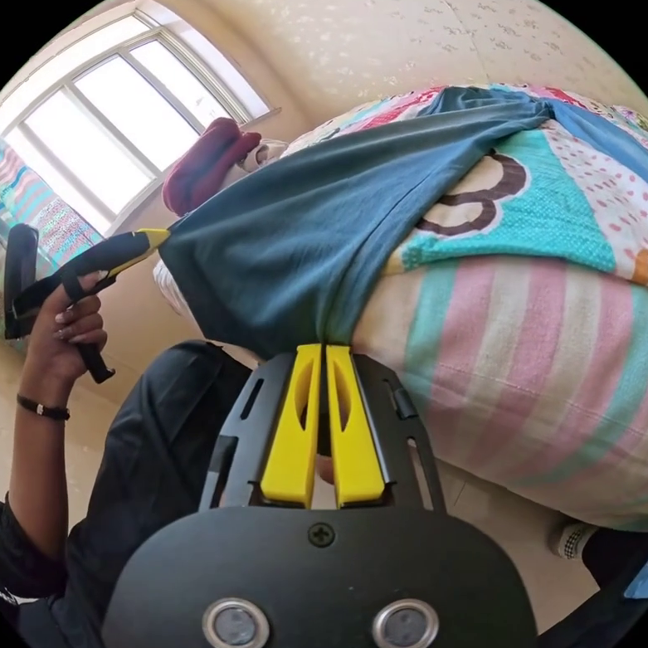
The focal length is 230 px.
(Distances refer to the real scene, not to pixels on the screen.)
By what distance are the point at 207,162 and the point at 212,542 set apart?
1.961 feet

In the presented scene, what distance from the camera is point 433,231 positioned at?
5.63 inches

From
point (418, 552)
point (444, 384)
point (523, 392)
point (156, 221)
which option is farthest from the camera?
point (156, 221)

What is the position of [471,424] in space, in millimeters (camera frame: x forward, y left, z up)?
(128, -100, -64)

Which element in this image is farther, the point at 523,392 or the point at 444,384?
the point at 444,384

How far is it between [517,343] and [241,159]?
577mm

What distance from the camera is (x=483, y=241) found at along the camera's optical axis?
0.377ft

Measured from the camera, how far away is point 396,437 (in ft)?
0.23

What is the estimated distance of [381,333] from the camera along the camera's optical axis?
0.16 m

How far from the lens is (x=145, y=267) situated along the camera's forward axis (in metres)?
1.14

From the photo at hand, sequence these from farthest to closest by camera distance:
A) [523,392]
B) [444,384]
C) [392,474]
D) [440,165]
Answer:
[440,165] > [444,384] > [523,392] > [392,474]

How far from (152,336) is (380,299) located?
61.13 inches

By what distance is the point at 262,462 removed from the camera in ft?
0.20

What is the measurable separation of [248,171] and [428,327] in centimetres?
51.5

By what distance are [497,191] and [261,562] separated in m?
0.24

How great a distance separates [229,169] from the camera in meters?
0.43

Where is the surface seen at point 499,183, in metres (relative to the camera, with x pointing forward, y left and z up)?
(0.140, -0.140, 0.120)

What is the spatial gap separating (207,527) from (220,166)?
1.932 ft

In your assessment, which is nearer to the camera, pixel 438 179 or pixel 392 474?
pixel 392 474

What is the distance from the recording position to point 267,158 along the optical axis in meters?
0.46

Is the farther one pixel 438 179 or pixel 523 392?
pixel 438 179

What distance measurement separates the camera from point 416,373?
5.65 inches

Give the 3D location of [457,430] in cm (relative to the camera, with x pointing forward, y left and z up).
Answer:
(14.0, -9.8, -7.4)
